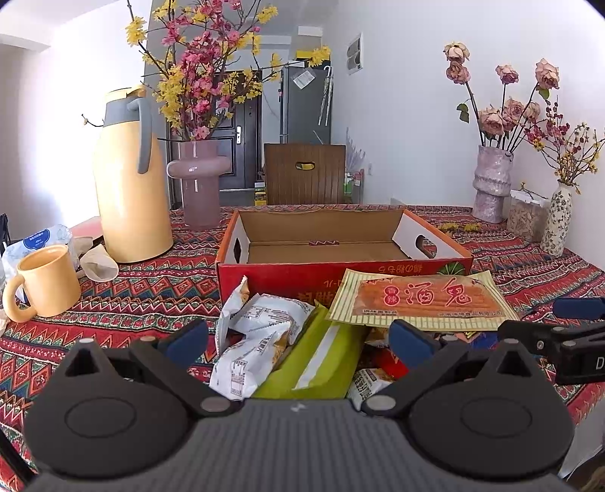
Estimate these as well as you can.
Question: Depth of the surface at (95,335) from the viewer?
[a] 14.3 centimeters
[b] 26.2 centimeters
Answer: [b] 26.2 centimeters

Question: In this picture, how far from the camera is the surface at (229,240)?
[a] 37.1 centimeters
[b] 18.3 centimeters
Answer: [a] 37.1 centimeters

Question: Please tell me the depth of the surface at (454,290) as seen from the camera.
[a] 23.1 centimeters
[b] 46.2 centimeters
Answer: [a] 23.1 centimeters

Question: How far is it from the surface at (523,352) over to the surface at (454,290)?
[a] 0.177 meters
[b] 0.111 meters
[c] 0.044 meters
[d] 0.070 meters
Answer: [a] 0.177 meters

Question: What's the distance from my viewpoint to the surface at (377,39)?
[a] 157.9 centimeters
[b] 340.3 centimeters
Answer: [a] 157.9 centimeters

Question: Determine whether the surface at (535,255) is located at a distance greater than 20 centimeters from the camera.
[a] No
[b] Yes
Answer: [b] Yes

